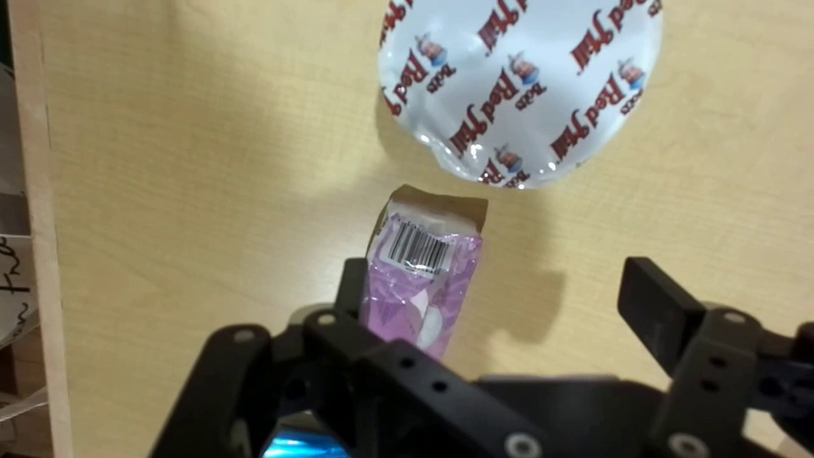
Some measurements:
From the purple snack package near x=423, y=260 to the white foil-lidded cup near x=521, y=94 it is 5 in.
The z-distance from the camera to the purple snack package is 11 in.
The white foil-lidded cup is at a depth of 7 in.
